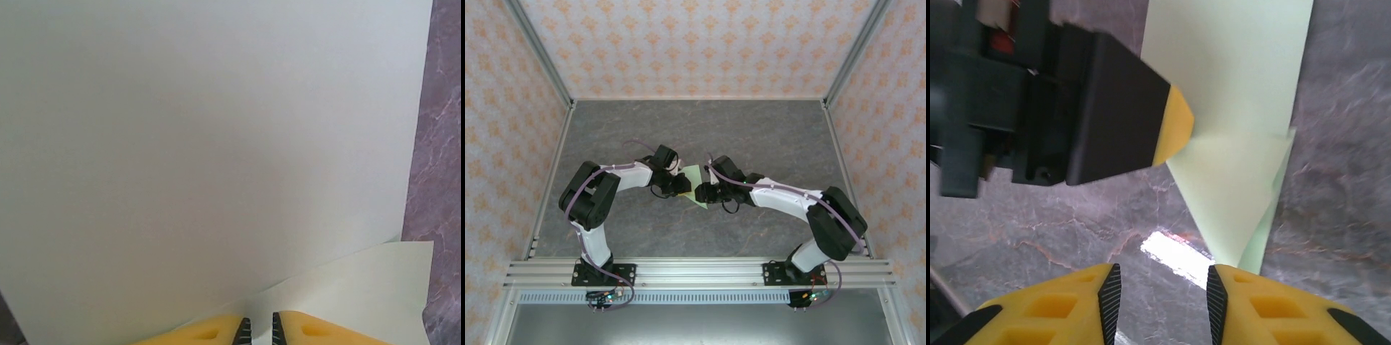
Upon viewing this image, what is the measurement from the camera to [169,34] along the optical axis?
6.3 cm

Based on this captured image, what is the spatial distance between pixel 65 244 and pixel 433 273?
0.423ft

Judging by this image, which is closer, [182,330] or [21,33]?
[21,33]

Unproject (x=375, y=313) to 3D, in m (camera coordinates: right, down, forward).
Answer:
(0.046, 0.045, 0.123)

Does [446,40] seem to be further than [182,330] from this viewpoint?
Yes

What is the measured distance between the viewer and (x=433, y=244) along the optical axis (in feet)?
0.435

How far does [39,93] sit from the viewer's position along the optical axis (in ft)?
0.182

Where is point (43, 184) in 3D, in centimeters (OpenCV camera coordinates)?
(-2.7, 0.2, 5.9)

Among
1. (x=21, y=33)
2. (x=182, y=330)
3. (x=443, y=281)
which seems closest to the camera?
(x=21, y=33)

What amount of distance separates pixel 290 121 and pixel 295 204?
2.0 cm

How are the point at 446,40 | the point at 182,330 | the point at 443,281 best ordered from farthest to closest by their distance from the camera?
1. the point at 443,281
2. the point at 446,40
3. the point at 182,330

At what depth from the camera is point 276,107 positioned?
0.078m

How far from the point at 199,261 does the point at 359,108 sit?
0.050m

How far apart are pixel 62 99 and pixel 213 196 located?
32mm

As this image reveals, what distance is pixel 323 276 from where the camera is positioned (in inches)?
4.03

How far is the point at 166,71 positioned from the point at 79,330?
0.047m

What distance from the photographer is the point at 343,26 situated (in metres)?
0.081

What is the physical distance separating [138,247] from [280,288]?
0.132 feet

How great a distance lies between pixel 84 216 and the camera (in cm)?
6.4

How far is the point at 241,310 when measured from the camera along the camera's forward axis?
0.294 feet

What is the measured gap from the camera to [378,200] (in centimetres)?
10.7

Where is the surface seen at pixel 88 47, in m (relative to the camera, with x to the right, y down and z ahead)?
(-0.020, -0.018, 0.057)
